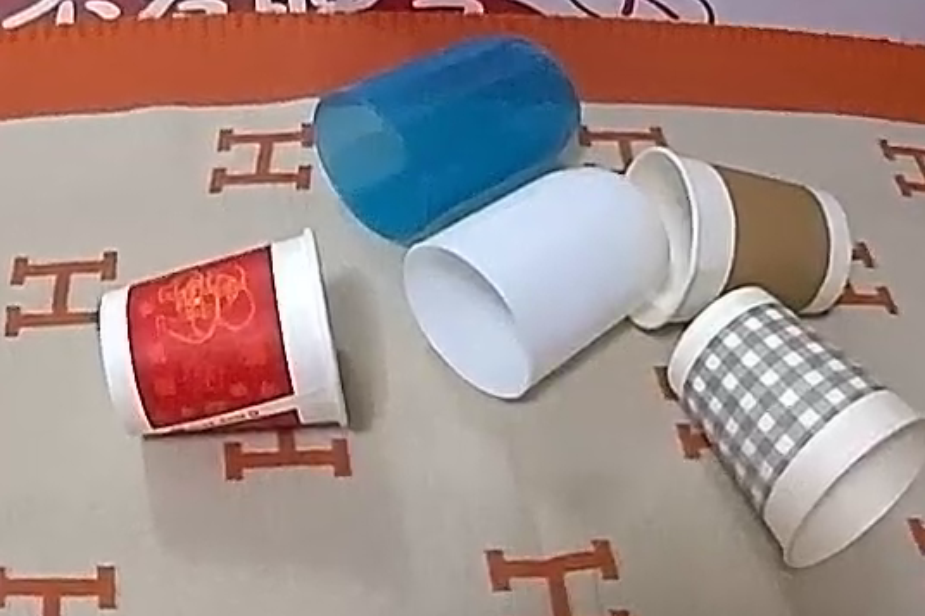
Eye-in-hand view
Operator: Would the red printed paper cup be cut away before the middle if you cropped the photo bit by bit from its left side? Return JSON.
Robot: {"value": "yes"}
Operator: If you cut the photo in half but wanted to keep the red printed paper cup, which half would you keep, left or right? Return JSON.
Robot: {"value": "left"}
